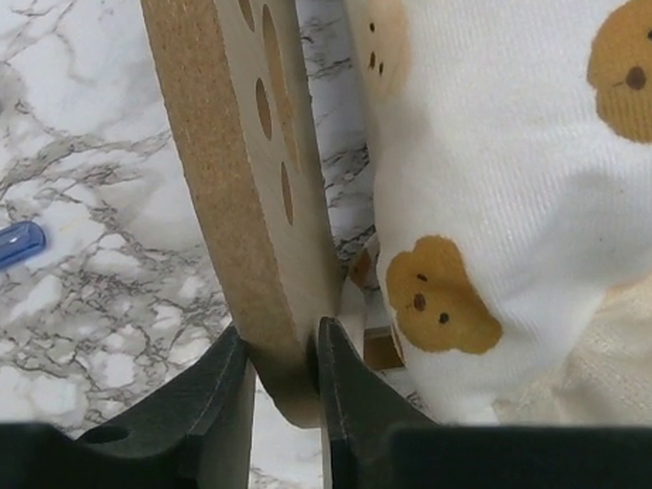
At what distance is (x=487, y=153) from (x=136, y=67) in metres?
0.291

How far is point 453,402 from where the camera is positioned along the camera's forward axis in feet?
0.563

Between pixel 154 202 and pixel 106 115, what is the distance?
0.233ft

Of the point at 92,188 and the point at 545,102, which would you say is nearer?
the point at 545,102

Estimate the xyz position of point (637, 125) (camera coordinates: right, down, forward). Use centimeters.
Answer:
(8.1, -3.1, 14.7)

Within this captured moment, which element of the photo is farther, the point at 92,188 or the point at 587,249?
the point at 92,188

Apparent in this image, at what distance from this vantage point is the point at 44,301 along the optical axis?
0.351 metres

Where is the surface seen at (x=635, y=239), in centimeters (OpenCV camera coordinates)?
(9.1, -0.1, 16.4)

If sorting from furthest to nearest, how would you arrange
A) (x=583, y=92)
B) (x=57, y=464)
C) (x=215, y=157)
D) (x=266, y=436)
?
1. (x=266, y=436)
2. (x=583, y=92)
3. (x=215, y=157)
4. (x=57, y=464)

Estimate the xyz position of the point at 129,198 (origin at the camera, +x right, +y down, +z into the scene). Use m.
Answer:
(-0.127, -0.030, 0.356)

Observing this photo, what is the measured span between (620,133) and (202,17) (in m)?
0.113

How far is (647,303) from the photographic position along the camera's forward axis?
0.186 meters

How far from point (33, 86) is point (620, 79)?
36.8 centimetres

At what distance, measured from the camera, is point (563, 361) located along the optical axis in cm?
18.3

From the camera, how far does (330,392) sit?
3.67 inches

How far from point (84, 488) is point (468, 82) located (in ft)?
0.458

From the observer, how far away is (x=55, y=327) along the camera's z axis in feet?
1.140

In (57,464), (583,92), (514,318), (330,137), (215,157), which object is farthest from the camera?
(330,137)

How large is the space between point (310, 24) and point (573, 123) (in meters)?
0.250

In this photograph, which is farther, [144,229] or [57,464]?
[144,229]

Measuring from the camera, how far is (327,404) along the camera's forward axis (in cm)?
9.0

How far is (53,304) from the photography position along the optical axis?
350 millimetres

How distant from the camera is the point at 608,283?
0.179m
